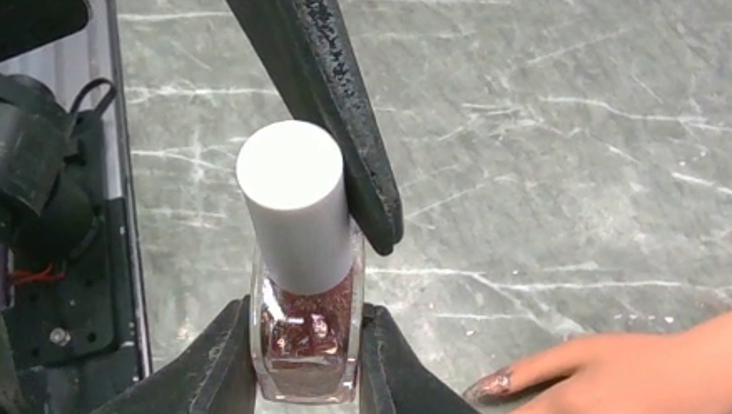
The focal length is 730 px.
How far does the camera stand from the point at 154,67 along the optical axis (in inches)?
23.16

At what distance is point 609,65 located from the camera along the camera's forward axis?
535 mm

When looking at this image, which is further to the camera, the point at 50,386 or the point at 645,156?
the point at 645,156

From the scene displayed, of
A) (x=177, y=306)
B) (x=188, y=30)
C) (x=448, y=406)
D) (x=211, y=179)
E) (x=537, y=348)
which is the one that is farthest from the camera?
(x=188, y=30)

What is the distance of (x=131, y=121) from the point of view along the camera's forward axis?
0.565 metres

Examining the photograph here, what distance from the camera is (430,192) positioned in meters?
0.504

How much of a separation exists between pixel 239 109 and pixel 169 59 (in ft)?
0.279

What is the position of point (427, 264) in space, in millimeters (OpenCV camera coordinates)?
(40, 38, 478)

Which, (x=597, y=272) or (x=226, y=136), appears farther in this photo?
(x=226, y=136)

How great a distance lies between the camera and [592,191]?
0.489 metres

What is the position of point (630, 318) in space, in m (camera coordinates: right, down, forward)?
(0.161, 0.068, 0.446)

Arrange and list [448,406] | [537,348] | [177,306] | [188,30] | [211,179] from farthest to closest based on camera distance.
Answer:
[188,30] > [211,179] > [177,306] > [537,348] > [448,406]

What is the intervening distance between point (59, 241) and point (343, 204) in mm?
416

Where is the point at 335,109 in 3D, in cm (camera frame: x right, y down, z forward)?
(-0.5, -1.4, 10.6)

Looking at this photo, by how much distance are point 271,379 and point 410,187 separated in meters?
0.381

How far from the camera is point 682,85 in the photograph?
51.9cm

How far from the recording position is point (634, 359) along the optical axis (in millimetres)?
401

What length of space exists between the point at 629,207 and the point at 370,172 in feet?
1.346

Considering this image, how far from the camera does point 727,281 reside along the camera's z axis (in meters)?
0.451

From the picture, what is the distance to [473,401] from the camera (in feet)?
1.416

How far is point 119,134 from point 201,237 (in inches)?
4.71

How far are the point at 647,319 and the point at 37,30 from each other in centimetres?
39.6

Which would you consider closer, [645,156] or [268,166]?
[268,166]
